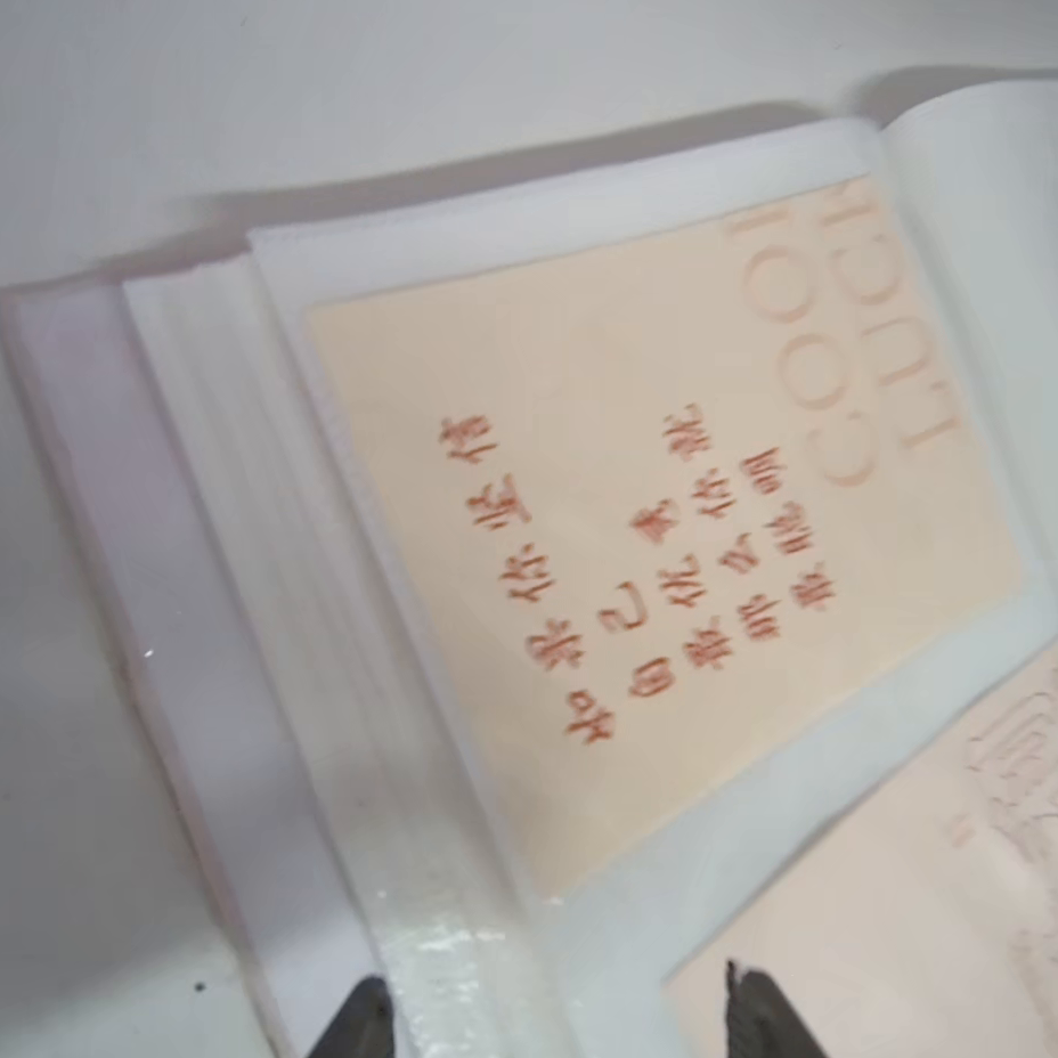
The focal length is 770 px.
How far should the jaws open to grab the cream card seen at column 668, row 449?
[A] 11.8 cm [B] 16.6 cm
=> A
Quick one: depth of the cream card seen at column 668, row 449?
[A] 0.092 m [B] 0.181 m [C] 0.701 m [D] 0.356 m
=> B
